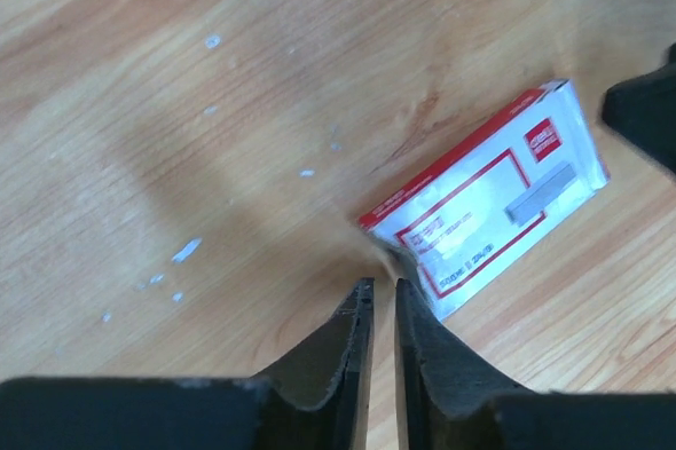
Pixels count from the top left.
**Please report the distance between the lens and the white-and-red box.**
14.4 cm.

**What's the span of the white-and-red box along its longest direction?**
6.9 cm.

